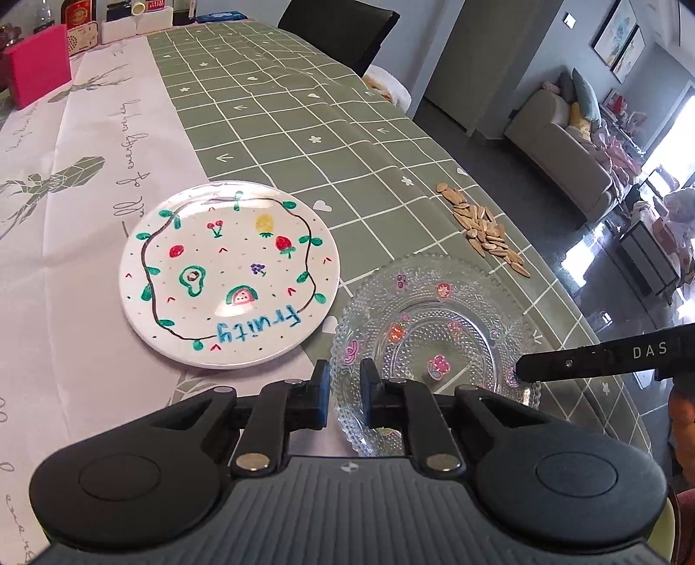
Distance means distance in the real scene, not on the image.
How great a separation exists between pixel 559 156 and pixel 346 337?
2482mm

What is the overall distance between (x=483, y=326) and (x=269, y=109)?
33.0 cm

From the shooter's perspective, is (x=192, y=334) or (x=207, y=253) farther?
(x=207, y=253)

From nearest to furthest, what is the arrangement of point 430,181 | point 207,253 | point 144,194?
point 207,253 < point 144,194 < point 430,181

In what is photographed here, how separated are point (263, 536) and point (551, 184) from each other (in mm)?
2718

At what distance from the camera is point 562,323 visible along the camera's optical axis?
0.875 ft

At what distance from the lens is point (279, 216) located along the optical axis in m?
0.235

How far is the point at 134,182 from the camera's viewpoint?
0.229 metres

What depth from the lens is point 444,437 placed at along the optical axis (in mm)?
69

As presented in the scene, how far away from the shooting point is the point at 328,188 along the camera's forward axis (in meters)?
0.279

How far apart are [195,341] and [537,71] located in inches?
104.46

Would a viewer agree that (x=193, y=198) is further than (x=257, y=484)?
Yes

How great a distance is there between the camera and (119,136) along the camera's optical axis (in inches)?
10.08

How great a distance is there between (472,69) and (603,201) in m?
1.374

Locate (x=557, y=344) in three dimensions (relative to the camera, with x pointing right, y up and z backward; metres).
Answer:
(0.191, -0.050, -0.250)

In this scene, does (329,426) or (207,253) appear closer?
(329,426)

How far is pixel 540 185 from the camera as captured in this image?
83.19 inches

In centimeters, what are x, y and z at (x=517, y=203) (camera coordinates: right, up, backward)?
(108.9, 56.0, -183.0)

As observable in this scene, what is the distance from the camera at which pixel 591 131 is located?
2.142 m

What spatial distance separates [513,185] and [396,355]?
220.1 cm

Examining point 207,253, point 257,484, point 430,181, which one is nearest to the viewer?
point 257,484

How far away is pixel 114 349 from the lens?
15.7 centimetres

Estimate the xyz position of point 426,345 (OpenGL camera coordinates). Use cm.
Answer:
(5.0, -3.5, -20.1)
